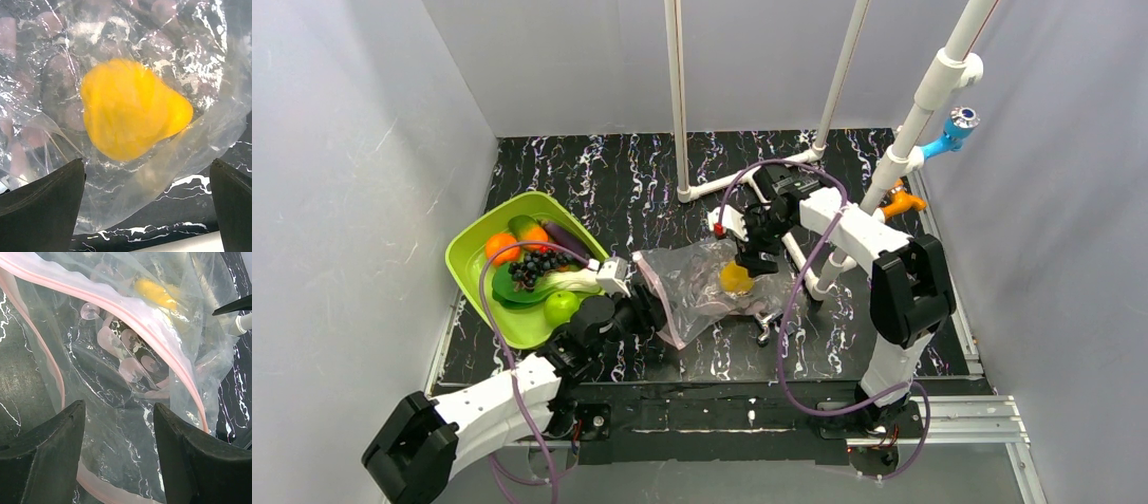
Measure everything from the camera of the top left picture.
How far in the gripper's pointing direction does the yellow lemon at (x=133, y=108) lie beyond the fingertips? Measure in inches.
2.3in forward.
Give me the side offset to the yellow lemon at (x=133, y=108), measured from the fingertips. Measure in inches.
Something like 0.4in left.
